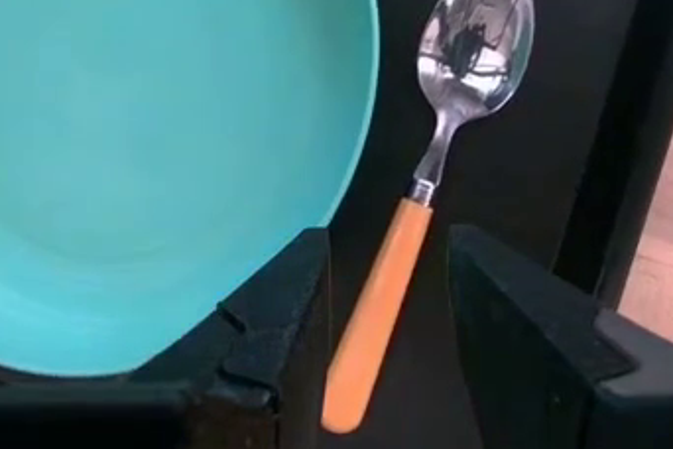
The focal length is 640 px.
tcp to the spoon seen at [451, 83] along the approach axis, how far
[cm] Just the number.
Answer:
14.8
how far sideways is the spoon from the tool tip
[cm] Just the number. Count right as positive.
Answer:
+3.5
